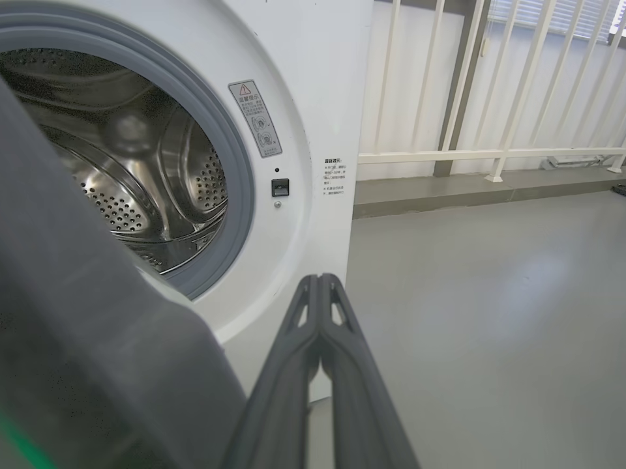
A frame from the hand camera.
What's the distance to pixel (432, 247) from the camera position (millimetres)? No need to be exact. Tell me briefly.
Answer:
Close to 1180 mm.
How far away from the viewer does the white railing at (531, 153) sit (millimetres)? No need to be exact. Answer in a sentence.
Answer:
The camera is 1621 mm from the white railing at (531, 153).
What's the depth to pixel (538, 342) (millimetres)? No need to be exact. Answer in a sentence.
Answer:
I'd say 776 mm.
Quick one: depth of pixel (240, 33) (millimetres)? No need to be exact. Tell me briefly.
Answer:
Looks like 287 mm.
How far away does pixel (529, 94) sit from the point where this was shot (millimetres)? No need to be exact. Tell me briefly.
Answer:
Maybe 1447 mm.
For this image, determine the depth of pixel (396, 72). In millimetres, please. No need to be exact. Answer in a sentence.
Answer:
I'd estimate 1271 mm.
